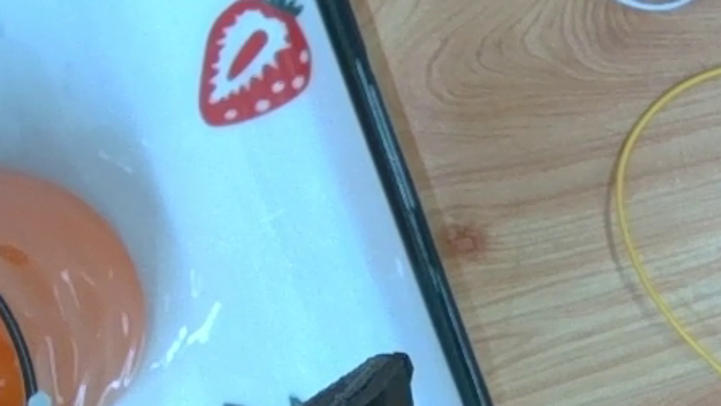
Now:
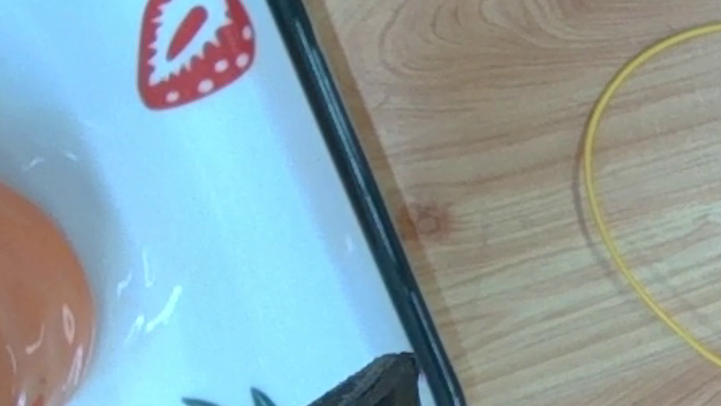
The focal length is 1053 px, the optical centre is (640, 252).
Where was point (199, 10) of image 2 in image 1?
[260, 34]
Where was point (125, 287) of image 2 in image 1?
[174, 295]
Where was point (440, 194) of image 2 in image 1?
[478, 216]
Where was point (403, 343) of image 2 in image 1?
[431, 354]
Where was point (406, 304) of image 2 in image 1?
[443, 320]
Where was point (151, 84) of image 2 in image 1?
[211, 102]
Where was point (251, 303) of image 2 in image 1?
[294, 313]
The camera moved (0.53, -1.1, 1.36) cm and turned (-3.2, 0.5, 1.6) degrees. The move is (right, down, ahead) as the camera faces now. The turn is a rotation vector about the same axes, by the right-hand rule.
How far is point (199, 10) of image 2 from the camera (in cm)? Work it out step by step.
Match in image 1: (260, 34)
Lens distortion: small
With the camera's turn undone = (260, 34) rotated by (3.2, -0.5, -1.6) degrees = (238, -18)
Shift in x = 238 - 199 = 39 px
Pixels from centre = 238 - 640 = -402 px
Depth = (focal length * move right - pixels from centre * move ahead) / shift = (1053 * 0.53 - (-402) * 1.36) / 39 = (558.09 - (-546.72)) / 39 = 1104.81 / 39 = 28.3 cm
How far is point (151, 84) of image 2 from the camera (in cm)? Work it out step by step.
Match in image 1: (211, 102)
Lens distortion: small
With the camera's turn undone = (211, 102) rotated by (3.2, -0.5, -1.6) degrees = (191, 53)
Shift in x = 191 - 151 = 40 px
Pixels from centre = 191 - 640 = -449 px
Depth = (focal length * move right - pixels from centre * move ahead) / shift = (1053 * 0.53 - (-449) * 1.36) / 40 = (558.09 - (-610.64)) / 40 = 1168.73 / 40 = 29.2 cm
